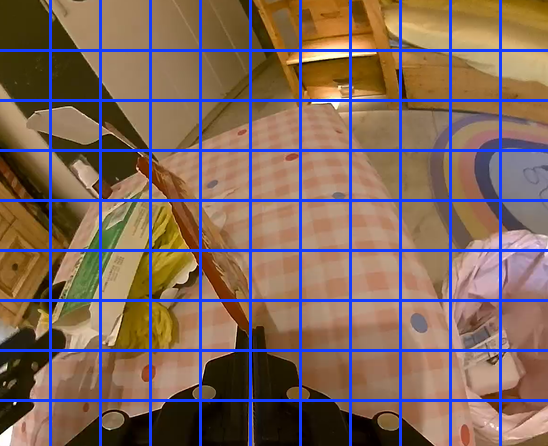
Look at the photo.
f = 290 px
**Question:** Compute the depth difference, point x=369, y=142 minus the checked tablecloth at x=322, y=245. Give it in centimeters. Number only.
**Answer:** 81.8

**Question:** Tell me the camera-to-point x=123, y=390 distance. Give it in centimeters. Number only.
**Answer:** 18.5

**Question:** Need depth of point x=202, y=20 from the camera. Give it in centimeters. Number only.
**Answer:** 155.2

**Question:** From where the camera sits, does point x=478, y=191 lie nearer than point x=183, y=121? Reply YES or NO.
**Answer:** YES.

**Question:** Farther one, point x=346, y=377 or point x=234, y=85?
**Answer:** point x=234, y=85

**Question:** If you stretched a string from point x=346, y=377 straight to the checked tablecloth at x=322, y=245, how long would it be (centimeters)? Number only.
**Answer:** 10.4

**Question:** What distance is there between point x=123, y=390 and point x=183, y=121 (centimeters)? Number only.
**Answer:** 153.7

